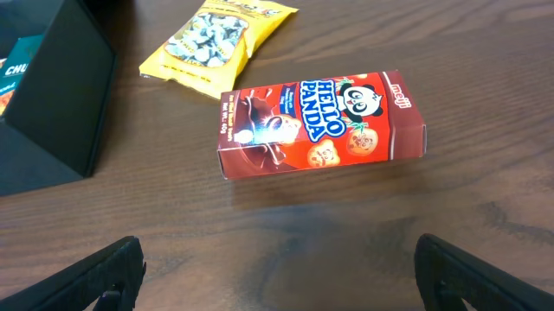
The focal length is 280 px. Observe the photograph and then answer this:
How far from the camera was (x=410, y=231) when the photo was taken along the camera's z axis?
0.186m

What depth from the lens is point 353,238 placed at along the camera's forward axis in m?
0.189

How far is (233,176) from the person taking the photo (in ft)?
0.665

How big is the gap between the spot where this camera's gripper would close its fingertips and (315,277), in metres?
0.098

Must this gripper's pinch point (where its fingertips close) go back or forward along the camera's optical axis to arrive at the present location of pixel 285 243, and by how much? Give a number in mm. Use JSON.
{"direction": "forward", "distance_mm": 98}

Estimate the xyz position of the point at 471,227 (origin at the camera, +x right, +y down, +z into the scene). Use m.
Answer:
(0.129, 0.048, 0.182)

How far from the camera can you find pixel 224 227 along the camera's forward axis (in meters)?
0.204

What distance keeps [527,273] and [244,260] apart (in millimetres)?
172

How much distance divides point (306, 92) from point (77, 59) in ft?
0.724

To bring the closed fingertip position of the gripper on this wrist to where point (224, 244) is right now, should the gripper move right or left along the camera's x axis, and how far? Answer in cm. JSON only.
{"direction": "left", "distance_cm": 3.5}

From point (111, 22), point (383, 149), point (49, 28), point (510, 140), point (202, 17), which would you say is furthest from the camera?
point (111, 22)

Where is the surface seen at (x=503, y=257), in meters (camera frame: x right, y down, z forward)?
(0.140, 0.064, 0.170)

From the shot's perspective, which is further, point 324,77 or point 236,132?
point 324,77

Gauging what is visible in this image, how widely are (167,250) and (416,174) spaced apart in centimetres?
19.0

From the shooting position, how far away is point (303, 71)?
0.283m

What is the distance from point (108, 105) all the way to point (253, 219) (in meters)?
0.206

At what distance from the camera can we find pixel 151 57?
29.2 centimetres

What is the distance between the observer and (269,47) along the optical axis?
0.311m

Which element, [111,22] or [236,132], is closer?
[236,132]

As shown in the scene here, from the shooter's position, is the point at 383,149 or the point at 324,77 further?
the point at 324,77

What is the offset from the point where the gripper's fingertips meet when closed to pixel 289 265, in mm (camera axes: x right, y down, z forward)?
(10, 38, 89)

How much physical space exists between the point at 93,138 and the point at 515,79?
0.385 meters

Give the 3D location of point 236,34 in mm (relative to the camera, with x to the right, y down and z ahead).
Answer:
(-39, -125, 292)

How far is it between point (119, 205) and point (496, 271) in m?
0.239

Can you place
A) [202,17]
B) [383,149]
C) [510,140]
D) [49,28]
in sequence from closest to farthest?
[383,149]
[510,140]
[49,28]
[202,17]

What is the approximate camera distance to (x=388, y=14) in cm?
31.8

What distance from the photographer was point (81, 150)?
0.243 m
